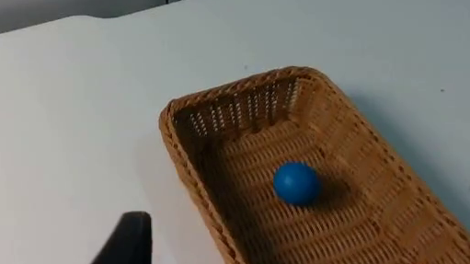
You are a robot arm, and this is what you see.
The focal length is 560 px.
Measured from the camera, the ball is 54 cm away.
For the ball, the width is 5 cm.
